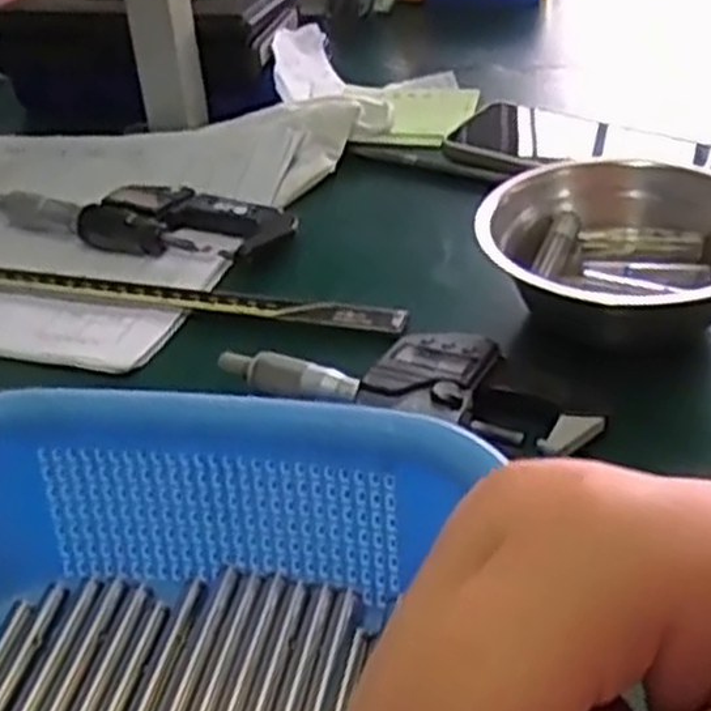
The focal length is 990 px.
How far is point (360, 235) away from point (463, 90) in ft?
0.60

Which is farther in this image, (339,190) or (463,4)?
(463,4)

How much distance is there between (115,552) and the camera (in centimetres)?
33.8

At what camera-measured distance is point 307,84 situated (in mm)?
649

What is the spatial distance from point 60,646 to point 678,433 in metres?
0.24

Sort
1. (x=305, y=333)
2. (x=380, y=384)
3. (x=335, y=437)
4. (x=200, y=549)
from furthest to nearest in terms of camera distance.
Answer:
(x=305, y=333) → (x=380, y=384) → (x=200, y=549) → (x=335, y=437)

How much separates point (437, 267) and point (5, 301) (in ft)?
0.70

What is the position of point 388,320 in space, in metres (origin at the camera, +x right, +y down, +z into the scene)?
(0.015, -0.016, 0.453)

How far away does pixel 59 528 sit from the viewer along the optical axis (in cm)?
33.5

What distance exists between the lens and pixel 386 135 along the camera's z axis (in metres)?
0.61

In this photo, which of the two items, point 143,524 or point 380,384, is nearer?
point 143,524

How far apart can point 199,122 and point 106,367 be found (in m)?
0.24

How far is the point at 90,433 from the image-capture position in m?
0.32

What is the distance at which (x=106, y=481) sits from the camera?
326 mm

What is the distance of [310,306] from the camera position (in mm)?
465

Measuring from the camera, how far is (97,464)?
0.32 metres

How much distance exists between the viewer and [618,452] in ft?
1.26

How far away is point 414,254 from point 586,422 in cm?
16.1

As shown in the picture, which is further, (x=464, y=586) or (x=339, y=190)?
(x=339, y=190)

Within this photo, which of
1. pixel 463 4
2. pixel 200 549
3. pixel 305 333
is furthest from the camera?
pixel 463 4

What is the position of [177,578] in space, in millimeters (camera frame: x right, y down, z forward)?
(-60, 74, 338)

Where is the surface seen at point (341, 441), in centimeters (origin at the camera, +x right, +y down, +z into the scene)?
(-0.4, 2.5, 29.8)

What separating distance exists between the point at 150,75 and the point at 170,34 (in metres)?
0.03
